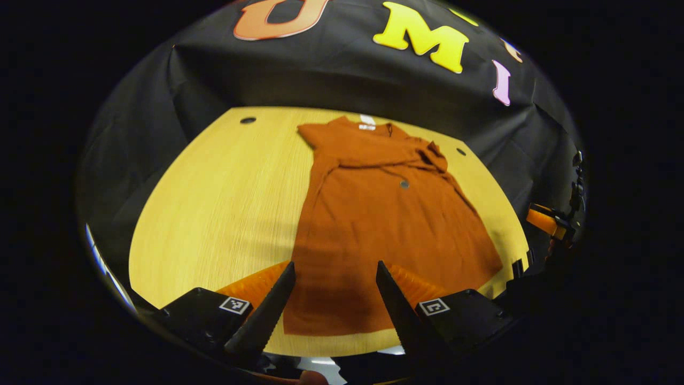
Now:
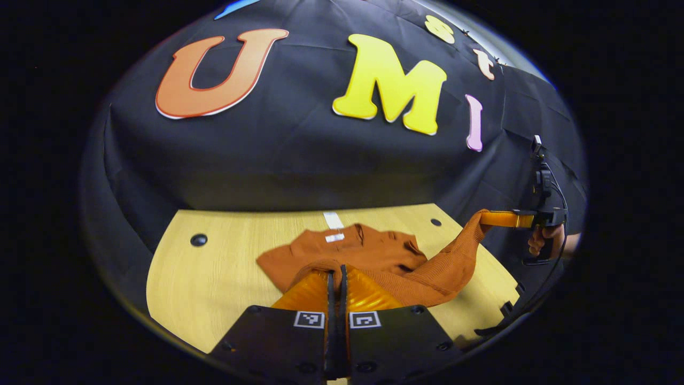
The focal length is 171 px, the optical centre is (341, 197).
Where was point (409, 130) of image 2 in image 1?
[436, 64]
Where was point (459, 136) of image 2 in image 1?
[485, 84]
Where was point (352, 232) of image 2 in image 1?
[383, 127]
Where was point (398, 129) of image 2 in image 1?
[426, 61]
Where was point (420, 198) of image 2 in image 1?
[449, 128]
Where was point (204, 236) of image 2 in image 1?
[253, 118]
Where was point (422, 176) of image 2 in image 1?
[449, 106]
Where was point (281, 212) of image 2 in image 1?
[324, 110]
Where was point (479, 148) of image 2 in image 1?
[506, 103]
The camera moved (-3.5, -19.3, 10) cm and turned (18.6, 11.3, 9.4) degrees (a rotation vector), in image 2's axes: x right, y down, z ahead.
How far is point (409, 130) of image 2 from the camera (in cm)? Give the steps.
In image 1: (436, 64)
Lens distortion: too large to triangulate
Estimated depth ≈ 42.6 cm
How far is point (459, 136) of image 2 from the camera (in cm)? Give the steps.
In image 1: (485, 84)
Lens distortion: too large to triangulate
Estimated depth ≈ 50.4 cm
